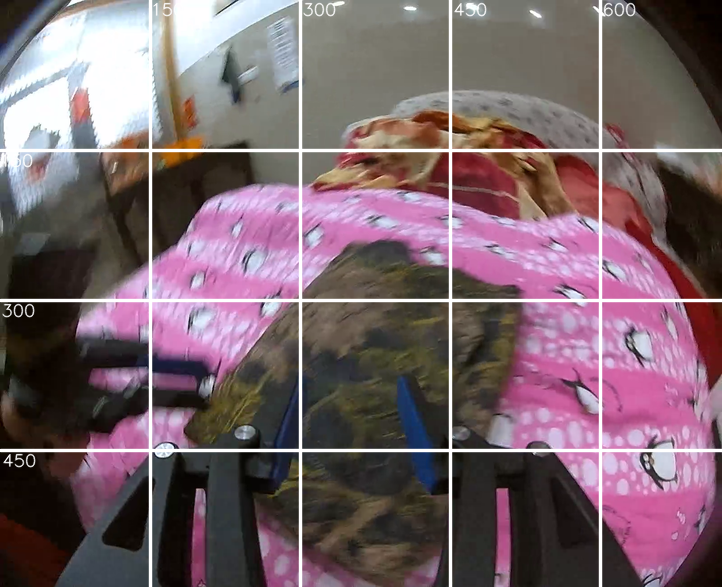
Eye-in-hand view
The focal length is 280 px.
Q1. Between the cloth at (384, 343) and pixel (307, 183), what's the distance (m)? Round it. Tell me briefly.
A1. Looks like 1.65 m.

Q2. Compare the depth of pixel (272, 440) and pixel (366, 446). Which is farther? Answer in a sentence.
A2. Pixel (366, 446) is more distant.

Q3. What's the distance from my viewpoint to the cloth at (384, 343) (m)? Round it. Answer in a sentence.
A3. The depth is 0.22 m.

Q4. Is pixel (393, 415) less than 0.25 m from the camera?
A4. Yes.

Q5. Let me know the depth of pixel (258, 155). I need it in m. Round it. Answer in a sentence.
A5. Its depth is about 1.65 m.

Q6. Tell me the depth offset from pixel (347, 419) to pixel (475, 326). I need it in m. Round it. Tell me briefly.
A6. Roughly 0.05 m.

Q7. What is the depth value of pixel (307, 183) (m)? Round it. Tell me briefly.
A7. Estimated at 1.62 m.

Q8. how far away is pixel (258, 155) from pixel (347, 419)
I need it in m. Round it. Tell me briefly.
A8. Straight line: 1.97 m.

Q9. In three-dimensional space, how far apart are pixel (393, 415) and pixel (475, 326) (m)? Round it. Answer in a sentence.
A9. I get 0.11 m.

